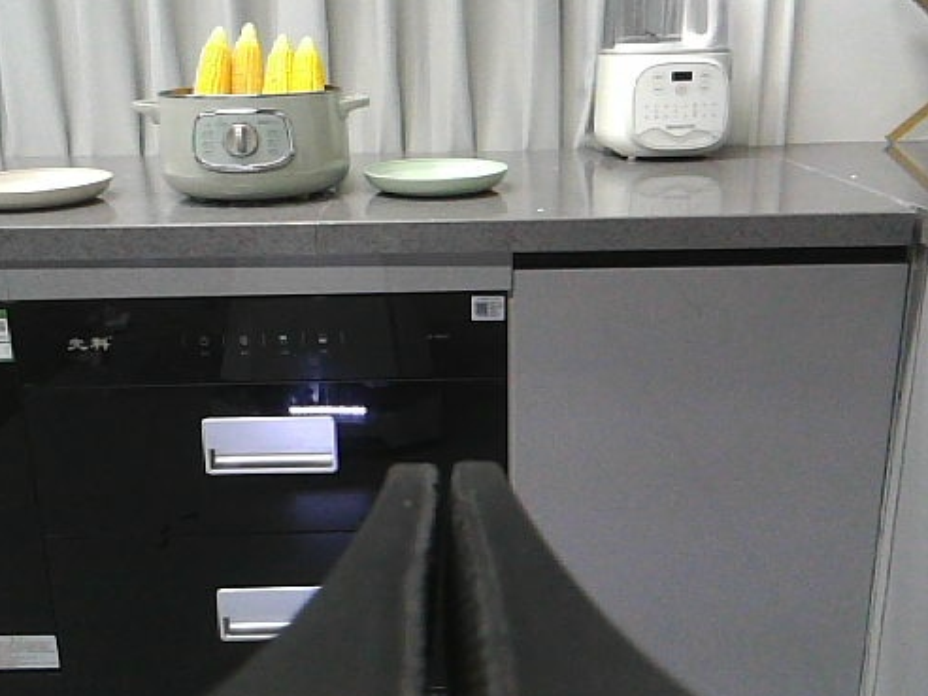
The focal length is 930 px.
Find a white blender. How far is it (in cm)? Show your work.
Location: (662, 46)
Opposite edges: (602, 37), (727, 37)
Size in pixels = 727 - 602 = 125 px
True size ≈ 21.0 cm
Distance = focal length × true size / size in pixels = 930 × 21.0 / 125 = 156.2 cm
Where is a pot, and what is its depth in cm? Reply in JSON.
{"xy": [248, 148], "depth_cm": 112.1}
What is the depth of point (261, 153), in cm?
112.7
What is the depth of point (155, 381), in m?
1.129
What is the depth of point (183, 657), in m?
1.241
